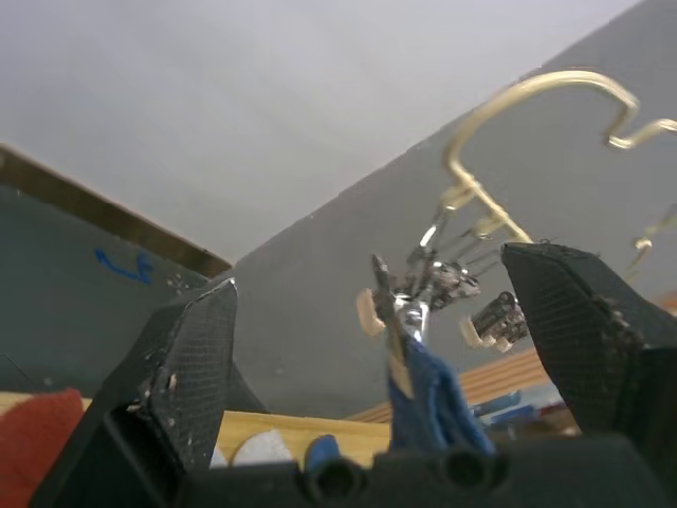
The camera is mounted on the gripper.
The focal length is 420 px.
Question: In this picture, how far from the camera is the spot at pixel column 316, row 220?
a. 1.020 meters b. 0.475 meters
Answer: a.

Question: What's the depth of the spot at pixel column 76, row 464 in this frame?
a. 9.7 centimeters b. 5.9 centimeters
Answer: b.

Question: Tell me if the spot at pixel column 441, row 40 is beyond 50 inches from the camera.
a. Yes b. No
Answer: b.

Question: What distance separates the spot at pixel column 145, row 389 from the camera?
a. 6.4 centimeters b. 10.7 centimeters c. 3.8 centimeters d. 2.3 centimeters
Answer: a.

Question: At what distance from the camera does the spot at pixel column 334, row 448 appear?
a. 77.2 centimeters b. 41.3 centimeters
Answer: b.

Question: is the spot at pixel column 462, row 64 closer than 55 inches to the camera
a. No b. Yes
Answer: b.

